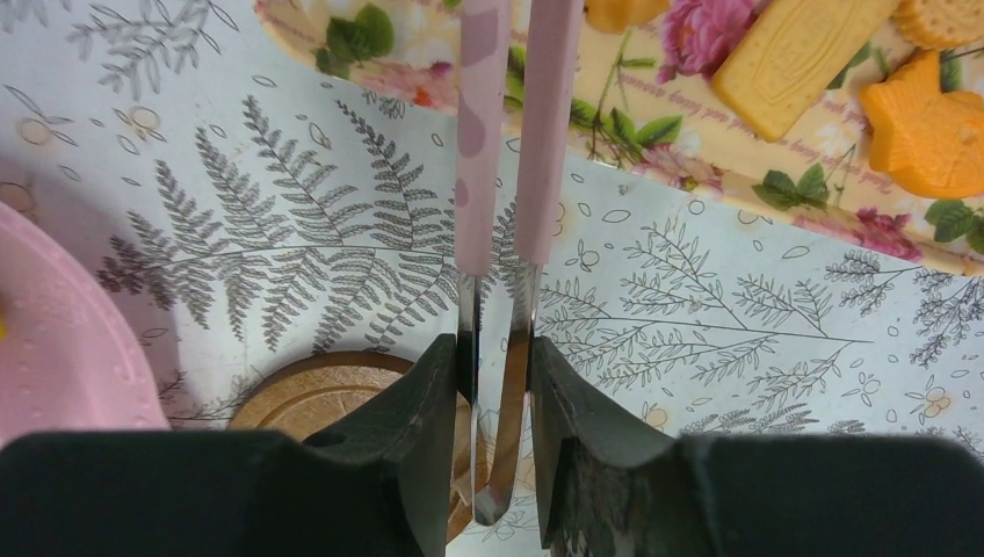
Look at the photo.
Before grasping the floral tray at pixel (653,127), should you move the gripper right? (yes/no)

yes

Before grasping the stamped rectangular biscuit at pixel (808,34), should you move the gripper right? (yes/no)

yes

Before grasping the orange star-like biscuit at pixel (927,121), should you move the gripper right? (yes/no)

yes

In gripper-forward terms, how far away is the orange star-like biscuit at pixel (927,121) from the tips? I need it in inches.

I'd say 2.8 inches.

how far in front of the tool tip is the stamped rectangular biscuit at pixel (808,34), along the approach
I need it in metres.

The stamped rectangular biscuit at pixel (808,34): 0.083 metres.

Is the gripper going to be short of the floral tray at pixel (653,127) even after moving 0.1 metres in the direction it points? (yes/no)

no

